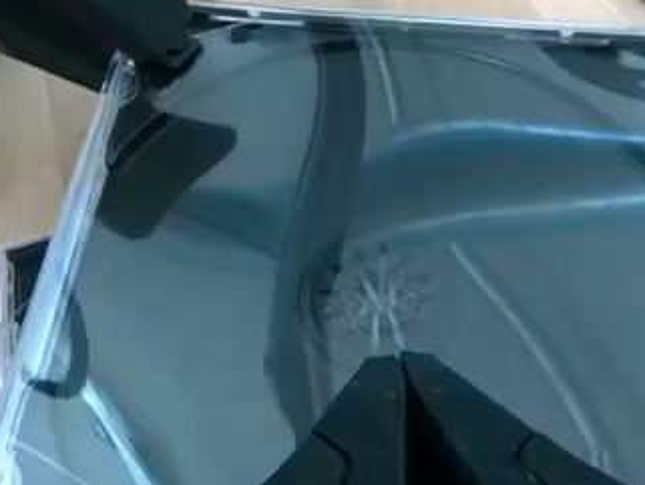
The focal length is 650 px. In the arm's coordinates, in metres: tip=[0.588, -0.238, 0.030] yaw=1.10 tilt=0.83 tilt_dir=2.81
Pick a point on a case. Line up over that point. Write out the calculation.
Case: at (400, 182)
Where the gripper would land: (399, 394)
Error right in the image ≈ 0.003 m
Error up in the image ≈ 0.044 m
Image right, in the arm's axes = (cos(yaw), sin(yaw)) = (cos(1.10), sin(1.10)) = (0.454, 0.891)
Image up, in the arm's axes = (-sin(yaw), cos(yaw)) = (-0.891, 0.454)
Move = error right · image right + error up · image up = 0.003 · (0.454, 0.891) + 0.044 · (-0.891, 0.454) = (-0.038, 0.023) m
New position = tip + move = (0.588, -0.238) + (-0.038, 0.023) = (0.550, -0.215) m
Length of the move = √((-0.038)² + 0.023²) = 0.044 m
Lined up already (within 0.02 m)? 0.044 ≥ 0.02, so no
